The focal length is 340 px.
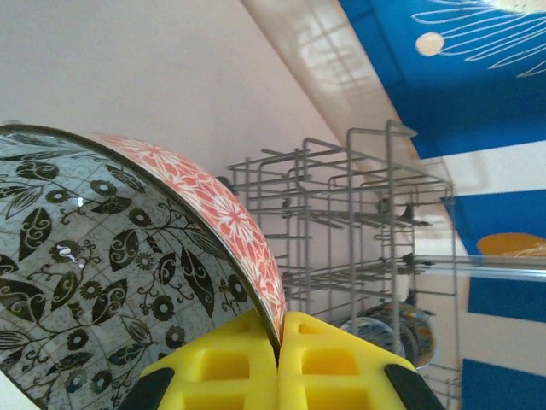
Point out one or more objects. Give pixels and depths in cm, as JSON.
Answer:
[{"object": "bowl", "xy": [102, 248], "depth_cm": 13.9}]

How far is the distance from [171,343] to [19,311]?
0.058 m

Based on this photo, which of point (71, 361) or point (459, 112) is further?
point (459, 112)

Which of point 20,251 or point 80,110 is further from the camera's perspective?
point 80,110

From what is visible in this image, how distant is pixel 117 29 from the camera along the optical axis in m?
0.359

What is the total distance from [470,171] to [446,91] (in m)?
0.194

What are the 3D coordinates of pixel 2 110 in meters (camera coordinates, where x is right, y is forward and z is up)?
(-0.230, 0.281, 0.079)

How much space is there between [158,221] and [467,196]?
719 millimetres

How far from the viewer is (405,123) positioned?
0.596 m

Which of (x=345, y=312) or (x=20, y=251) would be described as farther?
(x=345, y=312)

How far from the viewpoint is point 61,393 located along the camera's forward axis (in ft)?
0.409

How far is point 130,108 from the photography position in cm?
36.3

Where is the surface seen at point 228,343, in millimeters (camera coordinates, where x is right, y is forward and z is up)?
(-10, 72, -30)

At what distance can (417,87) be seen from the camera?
0.529 m

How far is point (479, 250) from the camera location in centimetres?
83.6

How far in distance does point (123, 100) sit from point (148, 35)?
0.293 ft

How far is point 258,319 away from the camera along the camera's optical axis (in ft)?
0.278

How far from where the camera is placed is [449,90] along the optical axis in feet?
1.693
